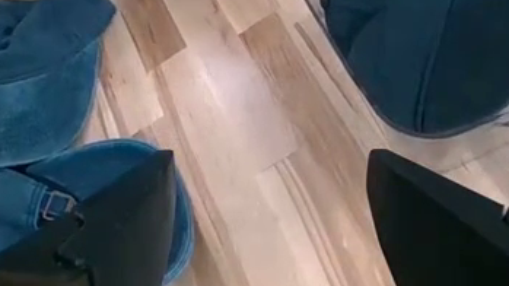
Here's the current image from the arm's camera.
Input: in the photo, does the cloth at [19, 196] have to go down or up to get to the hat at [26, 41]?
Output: Up.
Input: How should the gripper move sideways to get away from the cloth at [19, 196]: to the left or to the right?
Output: Right.
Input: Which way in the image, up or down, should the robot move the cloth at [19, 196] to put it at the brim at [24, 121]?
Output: Up.
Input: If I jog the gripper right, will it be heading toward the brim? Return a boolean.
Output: False
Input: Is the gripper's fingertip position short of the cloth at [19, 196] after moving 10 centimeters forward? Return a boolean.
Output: True
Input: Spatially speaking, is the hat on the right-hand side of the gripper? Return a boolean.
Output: False
